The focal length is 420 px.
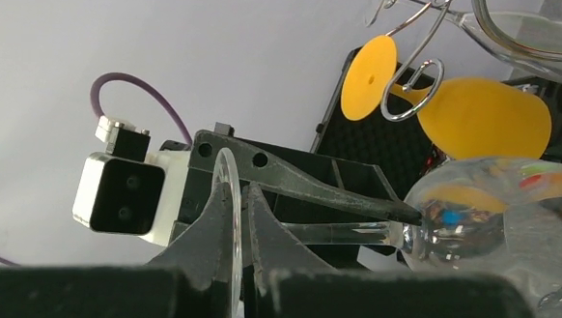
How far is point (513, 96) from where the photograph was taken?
0.39m

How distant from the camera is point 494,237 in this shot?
0.17 metres

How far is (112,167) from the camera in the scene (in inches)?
8.86

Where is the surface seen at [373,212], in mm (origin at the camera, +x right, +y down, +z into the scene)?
(38, 22, 179)

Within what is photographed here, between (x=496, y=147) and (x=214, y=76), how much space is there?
0.52 metres

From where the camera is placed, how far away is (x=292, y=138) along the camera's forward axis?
801 millimetres

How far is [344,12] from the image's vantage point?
78.4 cm

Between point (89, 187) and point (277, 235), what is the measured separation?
6.65 inches

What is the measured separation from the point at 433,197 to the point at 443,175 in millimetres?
14

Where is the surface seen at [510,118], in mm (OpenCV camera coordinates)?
(200, -36, 382)

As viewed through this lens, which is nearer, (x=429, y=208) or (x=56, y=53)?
(x=429, y=208)

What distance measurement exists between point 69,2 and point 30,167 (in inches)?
12.36

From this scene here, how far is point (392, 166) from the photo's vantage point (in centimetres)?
78.1

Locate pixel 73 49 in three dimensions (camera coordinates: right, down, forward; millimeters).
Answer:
(-380, -200, 725)

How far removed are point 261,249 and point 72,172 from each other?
0.77 meters

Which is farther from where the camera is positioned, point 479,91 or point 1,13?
point 1,13

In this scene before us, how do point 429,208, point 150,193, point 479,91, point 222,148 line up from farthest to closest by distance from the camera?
1. point 479,91
2. point 150,193
3. point 222,148
4. point 429,208

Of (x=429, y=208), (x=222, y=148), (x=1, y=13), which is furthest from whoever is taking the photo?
(x=1, y=13)

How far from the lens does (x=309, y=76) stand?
31.13 inches

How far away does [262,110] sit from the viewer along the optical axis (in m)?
0.79

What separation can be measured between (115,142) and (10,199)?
26.40 inches

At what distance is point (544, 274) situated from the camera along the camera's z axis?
0.579 feet
